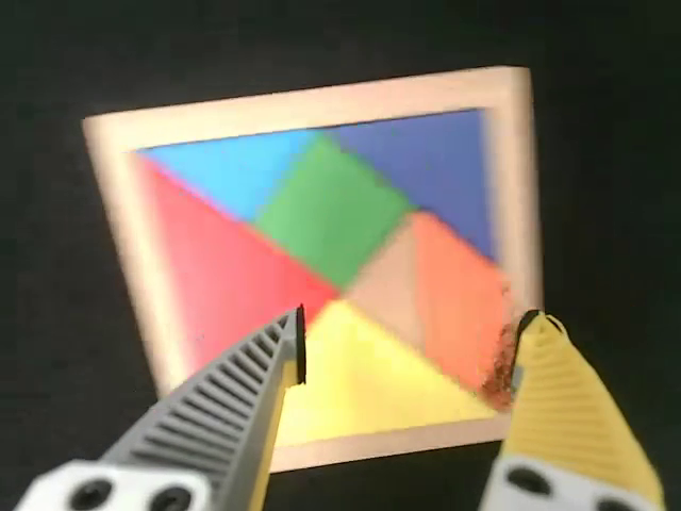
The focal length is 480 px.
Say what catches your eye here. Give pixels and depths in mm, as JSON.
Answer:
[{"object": "red triangle", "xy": [212, 256], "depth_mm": 149}, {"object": "yellow triangle", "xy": [366, 378], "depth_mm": 163}, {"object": "small tan triangle", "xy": [382, 282], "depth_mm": 155}, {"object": "green square", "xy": [330, 208], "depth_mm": 148}, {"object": "light blue triangle", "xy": [230, 171], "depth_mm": 143}]

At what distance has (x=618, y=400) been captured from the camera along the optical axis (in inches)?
6.84

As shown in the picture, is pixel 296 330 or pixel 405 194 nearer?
pixel 296 330

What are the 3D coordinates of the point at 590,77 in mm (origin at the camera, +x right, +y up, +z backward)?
(78, 52, -146)

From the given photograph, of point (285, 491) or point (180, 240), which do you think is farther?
point (285, 491)

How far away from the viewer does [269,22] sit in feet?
0.446

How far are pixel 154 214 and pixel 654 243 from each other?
0.525 ft

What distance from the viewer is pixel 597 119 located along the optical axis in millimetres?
149

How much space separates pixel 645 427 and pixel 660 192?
0.087 m

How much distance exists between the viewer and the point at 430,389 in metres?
0.166

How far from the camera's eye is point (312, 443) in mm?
169

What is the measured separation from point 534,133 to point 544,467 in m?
0.106

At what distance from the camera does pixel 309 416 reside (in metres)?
0.166

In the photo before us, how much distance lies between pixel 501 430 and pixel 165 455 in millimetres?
132

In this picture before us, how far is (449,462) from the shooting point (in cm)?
17.5

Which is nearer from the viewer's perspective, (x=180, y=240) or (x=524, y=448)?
(x=524, y=448)

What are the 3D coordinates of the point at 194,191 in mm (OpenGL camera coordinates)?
(-40, 17, -143)

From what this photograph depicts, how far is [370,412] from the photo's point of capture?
167 mm
